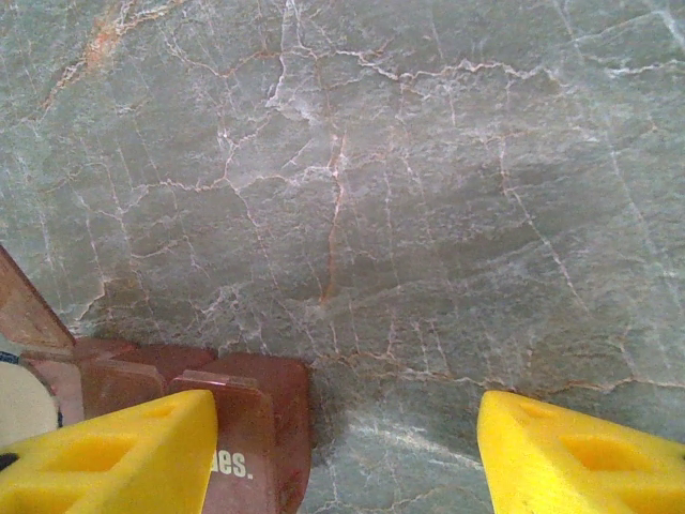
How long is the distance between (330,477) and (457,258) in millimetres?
68

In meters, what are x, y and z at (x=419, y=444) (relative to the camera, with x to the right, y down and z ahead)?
(0.018, 0.047, 0.103)

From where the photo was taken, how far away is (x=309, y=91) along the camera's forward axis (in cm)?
10.3

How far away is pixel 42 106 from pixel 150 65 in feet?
0.15

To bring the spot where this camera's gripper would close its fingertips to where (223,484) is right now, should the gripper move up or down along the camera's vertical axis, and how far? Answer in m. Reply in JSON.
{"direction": "down", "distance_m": 0.019}

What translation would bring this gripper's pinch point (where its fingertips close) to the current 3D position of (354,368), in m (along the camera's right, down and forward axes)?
(0.002, -0.006, 0.013)

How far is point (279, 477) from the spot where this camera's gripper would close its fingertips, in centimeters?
2.2

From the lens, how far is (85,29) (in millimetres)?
126

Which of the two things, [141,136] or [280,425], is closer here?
[280,425]

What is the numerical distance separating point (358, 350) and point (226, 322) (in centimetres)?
4.0

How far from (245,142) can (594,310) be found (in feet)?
0.30

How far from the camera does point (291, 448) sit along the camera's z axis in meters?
0.10

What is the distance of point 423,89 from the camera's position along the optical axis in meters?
0.09

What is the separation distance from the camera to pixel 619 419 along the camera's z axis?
8.7cm

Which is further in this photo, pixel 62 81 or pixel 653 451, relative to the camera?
pixel 62 81

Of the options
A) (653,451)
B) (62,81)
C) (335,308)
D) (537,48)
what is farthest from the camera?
(62,81)

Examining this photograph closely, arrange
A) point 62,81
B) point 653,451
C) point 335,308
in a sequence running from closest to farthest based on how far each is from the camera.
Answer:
point 653,451, point 335,308, point 62,81

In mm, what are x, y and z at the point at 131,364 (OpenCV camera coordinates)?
(-55, 28, 106)

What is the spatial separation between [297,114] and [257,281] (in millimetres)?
45

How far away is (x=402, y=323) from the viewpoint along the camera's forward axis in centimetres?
10.1

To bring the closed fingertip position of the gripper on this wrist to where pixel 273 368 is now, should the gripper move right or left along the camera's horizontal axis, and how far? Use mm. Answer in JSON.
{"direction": "left", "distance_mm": 18}

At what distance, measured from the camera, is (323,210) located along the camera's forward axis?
0.10 m

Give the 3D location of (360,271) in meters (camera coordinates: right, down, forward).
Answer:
(0.003, 0.004, 0.104)

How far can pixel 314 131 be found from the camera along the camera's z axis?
0.341ft

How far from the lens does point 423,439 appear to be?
10.2 centimetres
